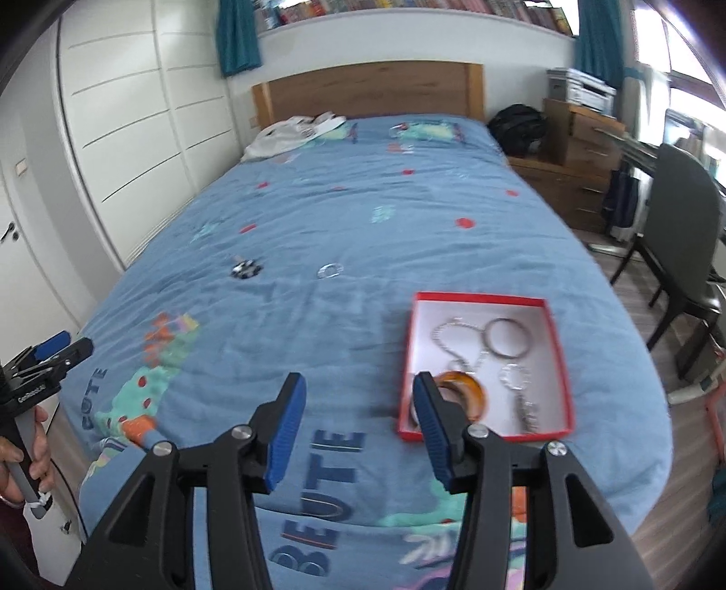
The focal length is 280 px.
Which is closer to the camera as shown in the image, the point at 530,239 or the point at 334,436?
the point at 334,436

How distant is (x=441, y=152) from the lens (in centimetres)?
105.4

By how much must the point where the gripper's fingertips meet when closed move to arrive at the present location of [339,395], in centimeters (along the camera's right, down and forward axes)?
(-2.5, 7.6, 20.6)

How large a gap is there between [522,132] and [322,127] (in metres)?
1.162

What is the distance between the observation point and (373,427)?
0.990ft

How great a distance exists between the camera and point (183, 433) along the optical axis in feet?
1.010

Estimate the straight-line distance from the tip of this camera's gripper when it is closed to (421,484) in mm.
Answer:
207

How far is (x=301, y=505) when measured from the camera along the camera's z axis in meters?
0.248

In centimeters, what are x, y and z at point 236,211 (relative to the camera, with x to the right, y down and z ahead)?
(-39.4, -30.4, 80.2)

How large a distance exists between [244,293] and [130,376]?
0.966ft

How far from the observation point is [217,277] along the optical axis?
54.6 cm

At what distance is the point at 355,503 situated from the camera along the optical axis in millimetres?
245

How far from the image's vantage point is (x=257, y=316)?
452mm

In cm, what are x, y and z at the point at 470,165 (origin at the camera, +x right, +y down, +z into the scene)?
(42.8, -53.7, 91.4)

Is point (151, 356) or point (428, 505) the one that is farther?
point (151, 356)

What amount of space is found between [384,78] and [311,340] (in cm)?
176.0

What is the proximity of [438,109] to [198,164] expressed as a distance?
5.141 feet

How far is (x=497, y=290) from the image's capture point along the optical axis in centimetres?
42.6

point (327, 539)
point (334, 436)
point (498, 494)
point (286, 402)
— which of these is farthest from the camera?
point (334, 436)

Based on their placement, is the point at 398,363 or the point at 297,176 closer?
the point at 398,363

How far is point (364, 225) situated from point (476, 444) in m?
0.595

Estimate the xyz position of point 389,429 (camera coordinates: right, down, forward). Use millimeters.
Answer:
(35, 143, 298)

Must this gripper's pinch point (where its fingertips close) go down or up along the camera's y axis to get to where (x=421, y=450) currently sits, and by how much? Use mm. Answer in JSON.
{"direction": "down", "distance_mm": 125}

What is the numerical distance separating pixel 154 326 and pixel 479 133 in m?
1.614

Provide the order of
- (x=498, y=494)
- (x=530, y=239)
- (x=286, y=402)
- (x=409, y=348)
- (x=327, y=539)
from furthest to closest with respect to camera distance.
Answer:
1. (x=530, y=239)
2. (x=409, y=348)
3. (x=327, y=539)
4. (x=286, y=402)
5. (x=498, y=494)

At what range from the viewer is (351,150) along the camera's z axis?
1.144 metres

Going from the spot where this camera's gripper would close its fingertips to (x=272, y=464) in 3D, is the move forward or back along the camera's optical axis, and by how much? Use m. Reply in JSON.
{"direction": "back", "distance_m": 0.061}
